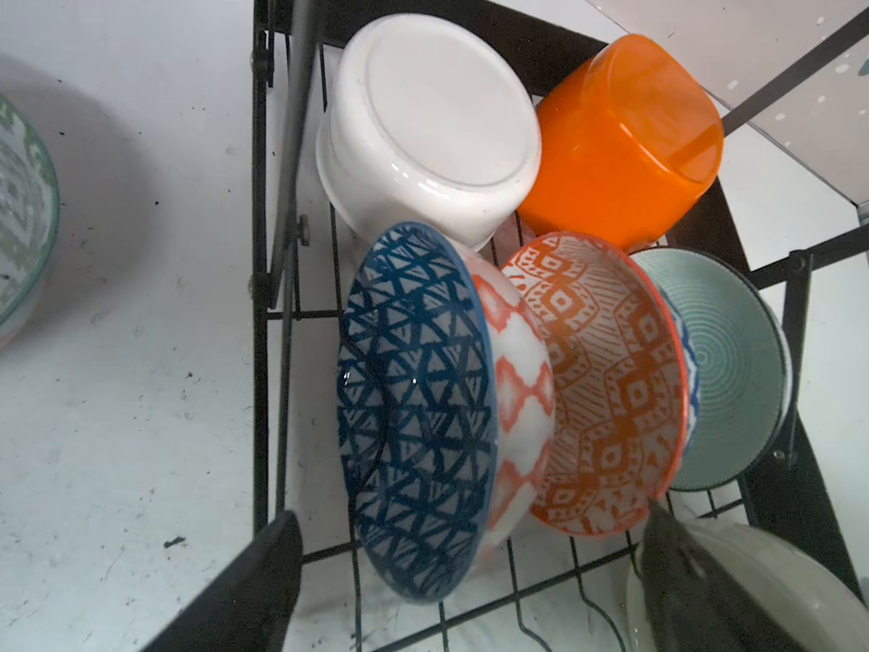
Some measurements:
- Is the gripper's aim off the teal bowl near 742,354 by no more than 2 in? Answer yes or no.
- no
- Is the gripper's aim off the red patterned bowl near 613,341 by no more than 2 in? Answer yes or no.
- no
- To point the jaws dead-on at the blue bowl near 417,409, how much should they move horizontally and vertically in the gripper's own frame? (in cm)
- The in-plane displacement from the gripper axis to the blue bowl near 417,409 amounts to 2.3 cm to the left and 3.8 cm down.
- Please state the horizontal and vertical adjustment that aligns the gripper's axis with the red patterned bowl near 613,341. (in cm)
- Move 7.1 cm to the right and 2.9 cm down.
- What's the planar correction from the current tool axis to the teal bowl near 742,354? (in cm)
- To line the gripper up with the teal bowl near 742,354 in its own frame, it should move 12.1 cm to the right and 2.1 cm down.
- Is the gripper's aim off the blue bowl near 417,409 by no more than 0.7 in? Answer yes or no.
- no
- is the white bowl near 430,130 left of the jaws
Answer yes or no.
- yes
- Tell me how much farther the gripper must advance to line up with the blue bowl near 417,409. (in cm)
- Estimated 8.0 cm.
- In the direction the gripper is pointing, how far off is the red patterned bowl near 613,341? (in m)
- Looks like 0.116 m.
